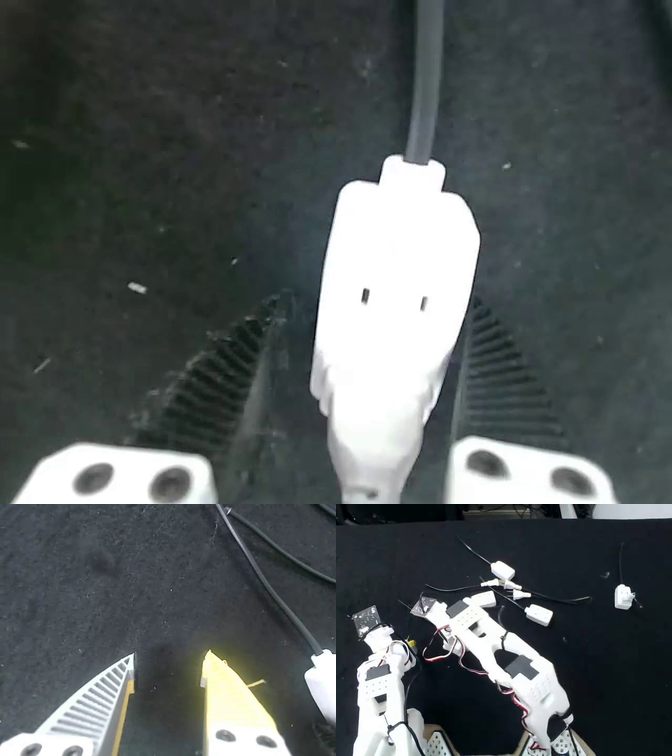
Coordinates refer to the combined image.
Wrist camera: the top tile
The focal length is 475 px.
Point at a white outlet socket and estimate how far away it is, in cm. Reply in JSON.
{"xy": [394, 283], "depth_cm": 9.9}
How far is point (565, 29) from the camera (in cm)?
9.2
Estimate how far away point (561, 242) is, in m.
0.112
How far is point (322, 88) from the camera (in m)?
0.098
